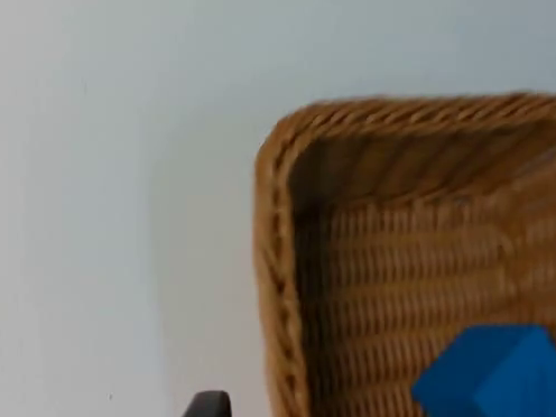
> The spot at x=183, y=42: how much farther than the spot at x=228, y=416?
approximately 24.0 cm
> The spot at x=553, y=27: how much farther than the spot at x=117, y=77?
approximately 11.3 cm
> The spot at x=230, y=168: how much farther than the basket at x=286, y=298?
approximately 6.7 cm
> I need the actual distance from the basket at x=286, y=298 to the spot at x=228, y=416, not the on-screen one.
approximately 17.7 cm
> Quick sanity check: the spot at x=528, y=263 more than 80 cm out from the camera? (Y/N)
N
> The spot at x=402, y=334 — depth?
approximately 36.1 cm
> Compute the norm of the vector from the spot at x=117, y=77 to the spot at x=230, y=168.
approximately 6.9 cm
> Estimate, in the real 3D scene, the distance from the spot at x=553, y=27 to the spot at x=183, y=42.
approximately 24.0 cm
